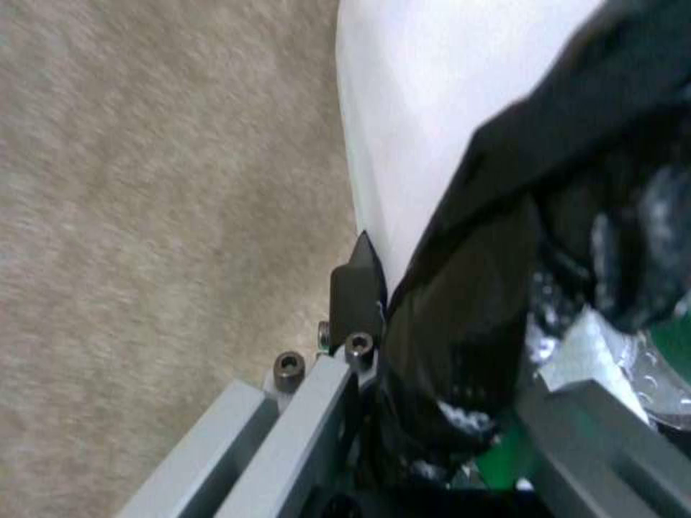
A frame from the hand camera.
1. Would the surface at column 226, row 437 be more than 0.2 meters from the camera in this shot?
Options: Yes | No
No
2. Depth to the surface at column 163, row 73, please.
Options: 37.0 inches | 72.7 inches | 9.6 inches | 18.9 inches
9.6 inches
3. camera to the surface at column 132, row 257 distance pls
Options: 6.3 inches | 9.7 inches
9.7 inches
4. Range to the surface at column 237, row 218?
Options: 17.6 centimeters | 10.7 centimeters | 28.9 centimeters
28.9 centimeters
